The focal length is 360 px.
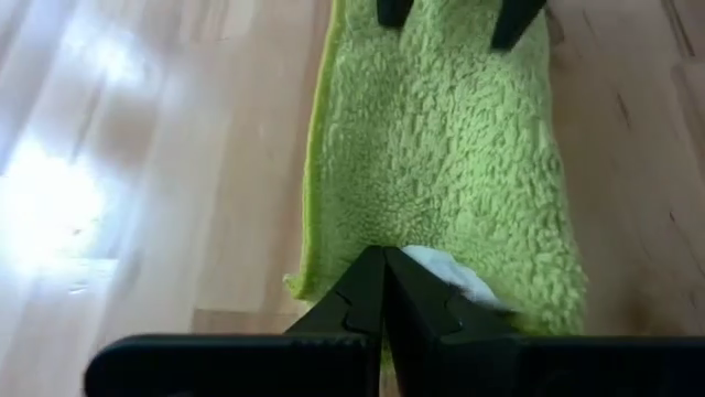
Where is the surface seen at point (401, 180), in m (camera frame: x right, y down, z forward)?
(0.015, -0.007, 0.115)

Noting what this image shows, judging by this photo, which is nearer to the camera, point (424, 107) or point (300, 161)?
point (424, 107)

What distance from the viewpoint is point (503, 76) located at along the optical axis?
0.381 ft

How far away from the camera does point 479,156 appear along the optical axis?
0.366ft

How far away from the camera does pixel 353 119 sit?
0.389 ft

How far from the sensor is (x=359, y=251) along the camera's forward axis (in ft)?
0.362

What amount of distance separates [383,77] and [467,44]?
3.1 centimetres

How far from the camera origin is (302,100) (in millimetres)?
164

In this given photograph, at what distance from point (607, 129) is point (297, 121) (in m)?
0.122

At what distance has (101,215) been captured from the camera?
16.9cm

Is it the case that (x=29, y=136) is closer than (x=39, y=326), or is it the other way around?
(x=39, y=326)

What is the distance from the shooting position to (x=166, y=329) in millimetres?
141

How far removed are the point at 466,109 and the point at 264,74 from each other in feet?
0.344

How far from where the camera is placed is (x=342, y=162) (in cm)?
11.6

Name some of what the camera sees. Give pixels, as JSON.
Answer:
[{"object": "white label", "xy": [446, 272]}]

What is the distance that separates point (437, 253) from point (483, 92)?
0.181 ft

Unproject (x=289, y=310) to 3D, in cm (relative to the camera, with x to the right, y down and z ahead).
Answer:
(-2.4, 4.0, 13.2)

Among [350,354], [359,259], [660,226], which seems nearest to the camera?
[350,354]
